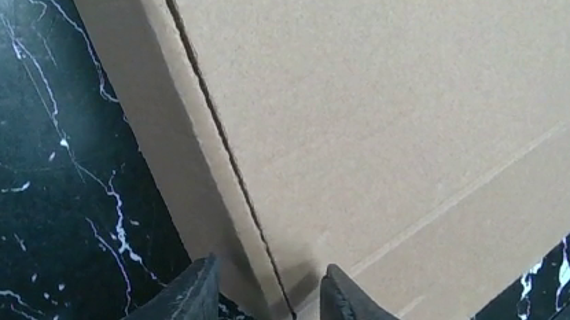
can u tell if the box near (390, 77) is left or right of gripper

right

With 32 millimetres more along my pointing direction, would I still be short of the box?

yes

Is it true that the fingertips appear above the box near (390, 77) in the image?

no

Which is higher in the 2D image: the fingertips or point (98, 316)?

the fingertips

